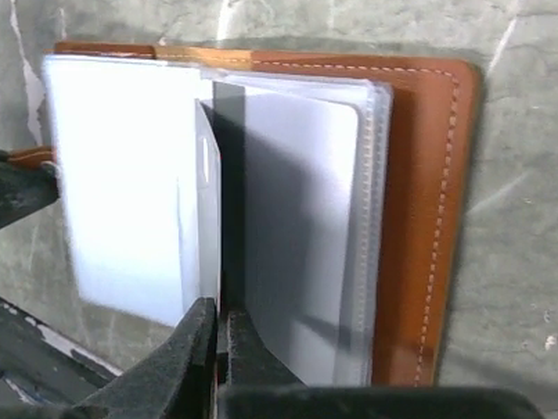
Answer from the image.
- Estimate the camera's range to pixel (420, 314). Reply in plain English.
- The range from the camera to pixel (420, 314) is 5.7 in.
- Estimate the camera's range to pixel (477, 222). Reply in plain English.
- The range from the camera to pixel (477, 222) is 5.1 in.
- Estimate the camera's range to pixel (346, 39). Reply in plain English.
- The range from the camera to pixel (346, 39) is 5.4 in.
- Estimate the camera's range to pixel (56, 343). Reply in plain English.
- The range from the camera to pixel (56, 343) is 11.6 in.
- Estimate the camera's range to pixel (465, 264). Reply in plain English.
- The range from the camera to pixel (465, 264) is 5.2 in.
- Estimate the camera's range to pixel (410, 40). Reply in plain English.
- The range from the camera to pixel (410, 40) is 5.0 in.
